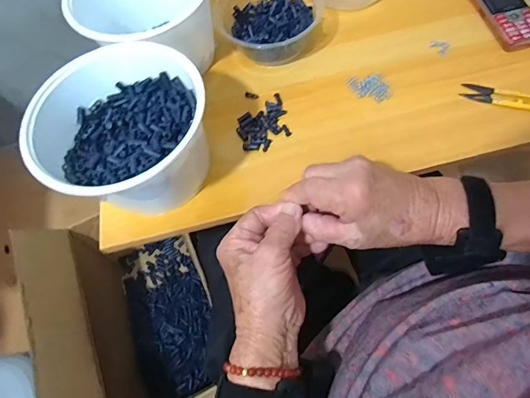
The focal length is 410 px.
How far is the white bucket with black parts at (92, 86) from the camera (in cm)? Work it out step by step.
Edge pixels: (19, 138), (207, 138)
Real span ≈ 19.7 cm
Span in pixels = 207 - 19 = 188 px
Depth = focal length · real span / span in pixels = 410 · 19.7 / 188 = 43.0 cm
